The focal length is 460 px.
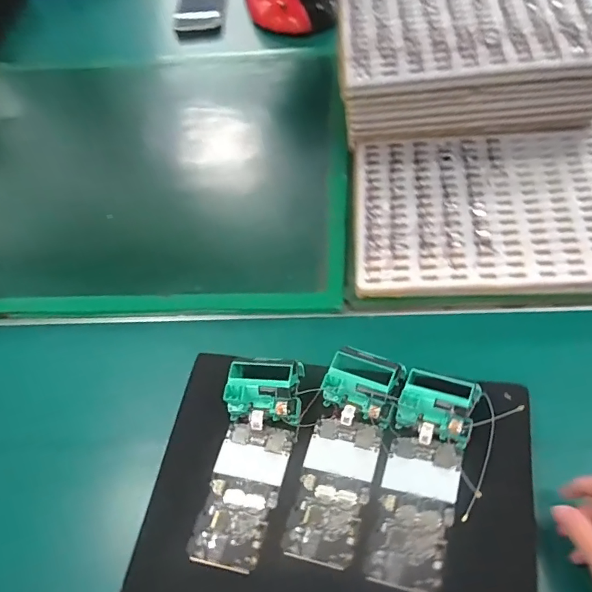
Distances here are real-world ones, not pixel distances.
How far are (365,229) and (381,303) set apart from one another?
3.62 inches

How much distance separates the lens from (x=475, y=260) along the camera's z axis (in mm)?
492

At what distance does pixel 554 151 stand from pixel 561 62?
0.306 ft

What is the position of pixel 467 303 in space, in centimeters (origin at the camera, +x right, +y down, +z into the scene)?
(19.7, 1.2, 49.8)

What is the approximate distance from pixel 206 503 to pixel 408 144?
1.614 ft

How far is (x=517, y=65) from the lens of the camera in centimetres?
54.6

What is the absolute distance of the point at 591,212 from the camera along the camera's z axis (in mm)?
502

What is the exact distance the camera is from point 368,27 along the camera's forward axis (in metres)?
0.61

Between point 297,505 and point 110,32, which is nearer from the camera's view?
point 297,505

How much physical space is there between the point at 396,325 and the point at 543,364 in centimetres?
23.1

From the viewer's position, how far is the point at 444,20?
60.4 centimetres

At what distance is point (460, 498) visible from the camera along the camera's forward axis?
0.36m

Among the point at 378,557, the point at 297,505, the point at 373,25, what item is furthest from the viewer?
the point at 373,25

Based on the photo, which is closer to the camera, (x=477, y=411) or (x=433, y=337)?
(x=477, y=411)

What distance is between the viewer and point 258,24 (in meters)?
0.89

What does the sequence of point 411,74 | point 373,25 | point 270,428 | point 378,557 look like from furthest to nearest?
point 373,25
point 411,74
point 270,428
point 378,557

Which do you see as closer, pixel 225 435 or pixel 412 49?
pixel 225 435

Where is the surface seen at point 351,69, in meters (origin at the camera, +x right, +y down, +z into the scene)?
(0.071, -0.254, 0.576)

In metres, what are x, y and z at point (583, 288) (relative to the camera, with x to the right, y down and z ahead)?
(0.310, -0.007, 0.457)

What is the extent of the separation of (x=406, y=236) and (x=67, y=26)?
0.88 meters

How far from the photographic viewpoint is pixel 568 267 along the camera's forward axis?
46.0 cm

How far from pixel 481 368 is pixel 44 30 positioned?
3.333ft

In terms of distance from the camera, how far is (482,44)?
56.0 cm
